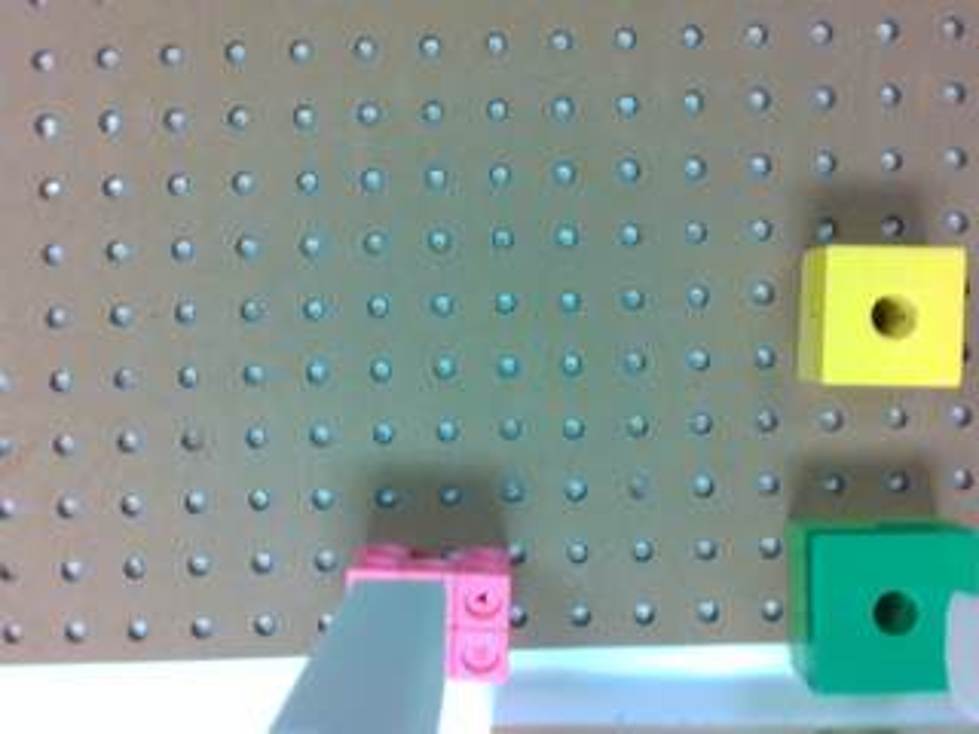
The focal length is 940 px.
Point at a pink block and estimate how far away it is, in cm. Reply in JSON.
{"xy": [481, 576], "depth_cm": 33.6}
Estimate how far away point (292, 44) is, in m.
0.368
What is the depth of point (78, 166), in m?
0.371
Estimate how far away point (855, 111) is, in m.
0.369
